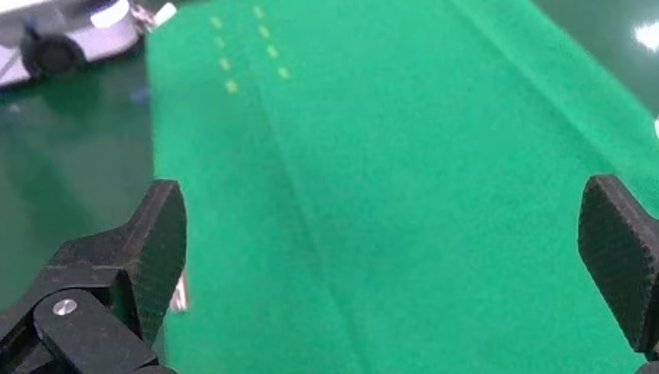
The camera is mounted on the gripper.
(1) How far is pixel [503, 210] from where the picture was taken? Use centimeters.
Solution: 63.3 cm
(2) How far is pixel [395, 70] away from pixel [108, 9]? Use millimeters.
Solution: 1151 mm
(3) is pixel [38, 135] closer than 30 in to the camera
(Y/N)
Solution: N
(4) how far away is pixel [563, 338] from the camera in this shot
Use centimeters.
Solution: 53.2 cm
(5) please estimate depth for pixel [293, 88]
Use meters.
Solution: 0.836 m
